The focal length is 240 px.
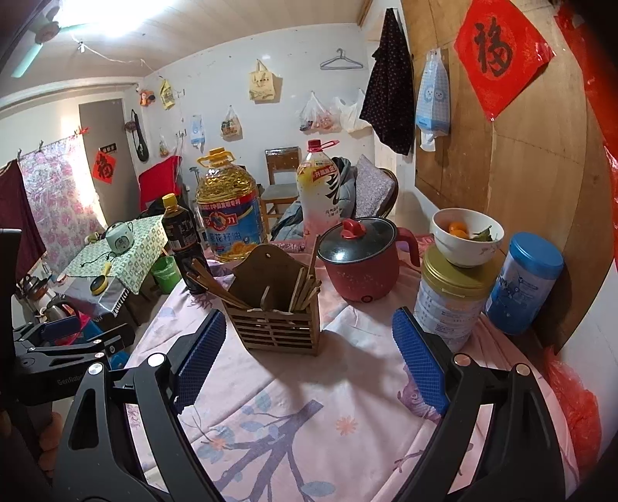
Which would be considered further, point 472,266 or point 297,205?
point 297,205

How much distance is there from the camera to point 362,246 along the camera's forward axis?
17.04 inches

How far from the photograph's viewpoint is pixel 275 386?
34.9 centimetres

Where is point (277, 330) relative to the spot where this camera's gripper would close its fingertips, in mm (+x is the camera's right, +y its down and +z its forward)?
(-54, 100, 241)

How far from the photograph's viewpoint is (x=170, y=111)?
83.58 inches

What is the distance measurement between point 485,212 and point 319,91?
211.1cm

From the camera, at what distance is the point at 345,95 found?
2.025 m

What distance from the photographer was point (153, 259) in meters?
1.581

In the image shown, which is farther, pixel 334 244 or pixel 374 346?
pixel 334 244

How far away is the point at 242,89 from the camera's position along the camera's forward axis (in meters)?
2.028

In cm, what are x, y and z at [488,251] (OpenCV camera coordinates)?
(23.3, 0.6, 24.7)

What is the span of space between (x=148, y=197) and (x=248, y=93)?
163.9 centimetres

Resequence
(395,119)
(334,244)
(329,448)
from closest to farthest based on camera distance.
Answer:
(329,448)
(334,244)
(395,119)

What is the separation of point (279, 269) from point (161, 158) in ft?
9.759

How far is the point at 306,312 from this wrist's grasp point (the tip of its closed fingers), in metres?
0.220

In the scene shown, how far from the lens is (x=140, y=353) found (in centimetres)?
39.0

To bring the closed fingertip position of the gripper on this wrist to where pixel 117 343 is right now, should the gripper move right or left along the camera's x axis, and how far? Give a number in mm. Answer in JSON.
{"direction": "left", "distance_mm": 143}

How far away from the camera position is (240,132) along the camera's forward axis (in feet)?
7.496

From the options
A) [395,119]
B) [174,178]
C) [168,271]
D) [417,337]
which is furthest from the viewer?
[174,178]

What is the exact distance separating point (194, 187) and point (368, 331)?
282.3cm

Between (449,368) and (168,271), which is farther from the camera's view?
(168,271)

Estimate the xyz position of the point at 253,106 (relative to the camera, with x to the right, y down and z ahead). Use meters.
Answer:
(-0.588, -1.475, 2.132)

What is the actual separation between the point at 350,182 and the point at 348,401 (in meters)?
1.051

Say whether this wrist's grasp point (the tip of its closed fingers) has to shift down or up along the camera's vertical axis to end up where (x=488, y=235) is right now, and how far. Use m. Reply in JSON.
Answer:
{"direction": "up", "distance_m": 0.053}

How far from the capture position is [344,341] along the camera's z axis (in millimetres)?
415

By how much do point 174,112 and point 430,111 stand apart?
2.730m

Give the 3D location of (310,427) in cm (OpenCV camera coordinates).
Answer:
(0.2, 26.9, 28.0)
